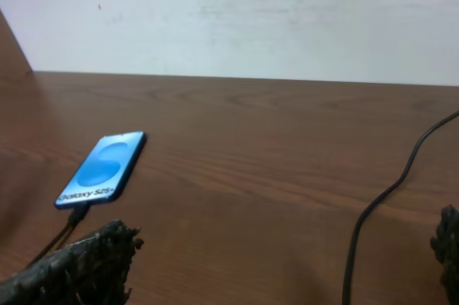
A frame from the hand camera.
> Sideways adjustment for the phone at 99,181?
Left by 9.0 inches.
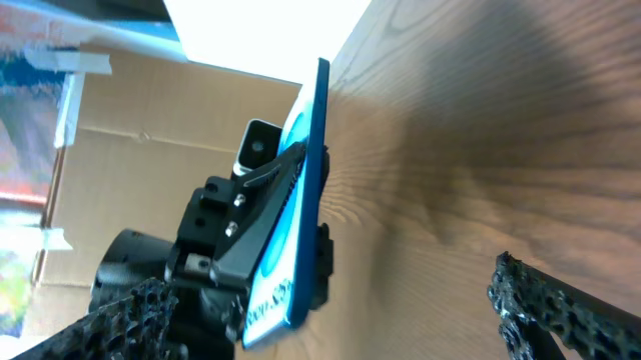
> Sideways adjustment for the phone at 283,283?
Left by 0.5 inches.
